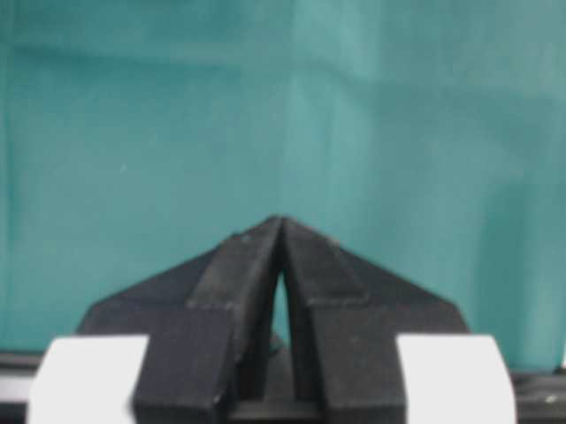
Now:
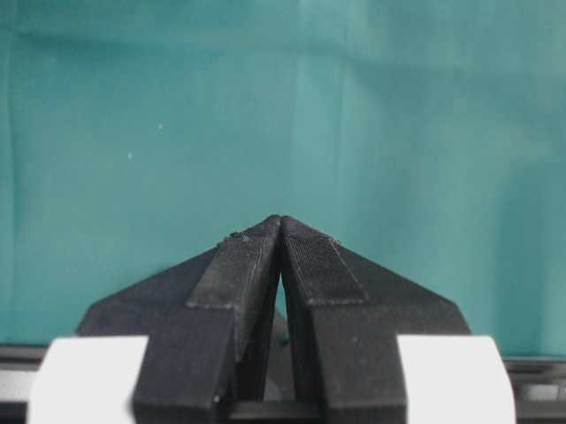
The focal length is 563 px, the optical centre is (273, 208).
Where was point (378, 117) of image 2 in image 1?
[369, 133]
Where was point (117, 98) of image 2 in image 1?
[112, 110]
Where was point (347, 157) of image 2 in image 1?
[337, 171]
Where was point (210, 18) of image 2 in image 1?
[206, 33]
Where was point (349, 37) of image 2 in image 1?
[342, 54]
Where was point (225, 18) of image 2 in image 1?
[220, 33]
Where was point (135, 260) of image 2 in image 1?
[128, 269]
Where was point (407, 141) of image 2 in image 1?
[396, 157]
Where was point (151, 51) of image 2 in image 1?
[147, 65]
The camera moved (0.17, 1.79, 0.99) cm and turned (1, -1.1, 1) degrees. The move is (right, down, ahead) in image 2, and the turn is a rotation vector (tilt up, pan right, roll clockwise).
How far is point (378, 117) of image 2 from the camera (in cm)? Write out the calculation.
In image 1: (369, 133)
Lens distortion: small
Without the rotation = (369, 133) rotated by (-1, 1.1, -1) degrees = (379, 141)
Disparity in y = 141 - 117 = 24 px
Pixels from centre = 141 - 208 = -67 px
Depth = (focal length × move down - pixels from centre × move ahead) / disparity = (563 × 1.79 - (-67) × 0.99) / 24 = (1007.77 - (-66.33)) / 24 = 1074.1 / 24 = 44.8 cm
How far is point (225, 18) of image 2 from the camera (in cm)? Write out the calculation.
In image 1: (220, 33)
Lens distortion: small
Without the rotation = (220, 33) rotated by (-1, 1.1, -1) degrees = (228, 45)
Disparity in y = 45 - 18 = 27 px
Pixels from centre = 45 - 208 = -163 px
Depth = (focal length × move down - pixels from centre × move ahead) / disparity = (563 × 1.79 - (-163) × 0.99) / 27 = (1007.77 - (-161.37)) / 27 = 1169.14 / 27 = 43.3 cm
